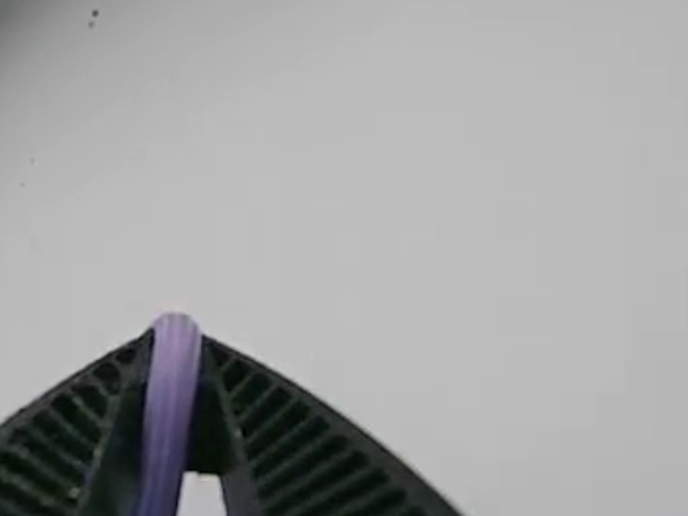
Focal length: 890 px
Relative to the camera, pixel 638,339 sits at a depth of 55.9 cm.
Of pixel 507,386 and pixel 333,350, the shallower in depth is pixel 507,386.
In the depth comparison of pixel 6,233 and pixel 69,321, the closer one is pixel 69,321.
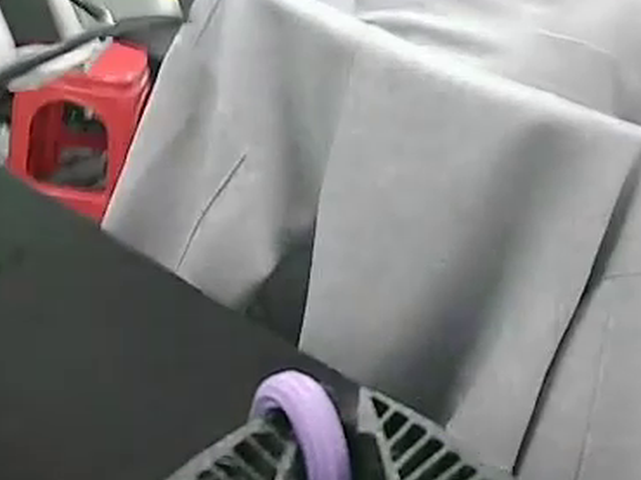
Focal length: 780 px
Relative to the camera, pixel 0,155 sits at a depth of 174.0 cm.
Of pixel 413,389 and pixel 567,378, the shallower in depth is pixel 567,378.
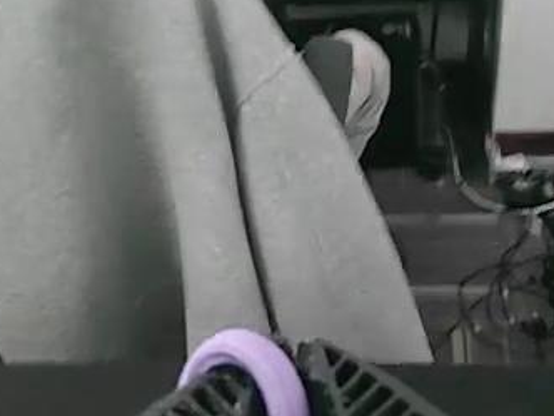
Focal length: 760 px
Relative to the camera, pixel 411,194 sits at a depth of 182.3 cm.
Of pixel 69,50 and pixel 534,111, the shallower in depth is pixel 69,50.
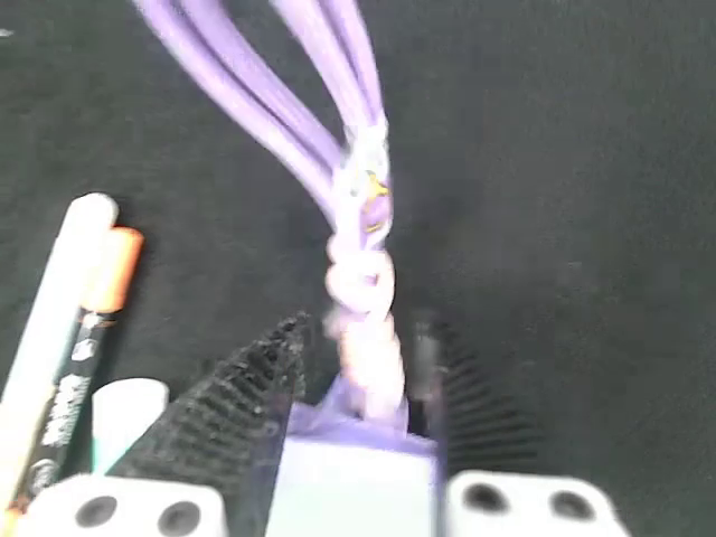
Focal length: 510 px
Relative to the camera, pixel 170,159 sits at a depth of 17.0 cm.
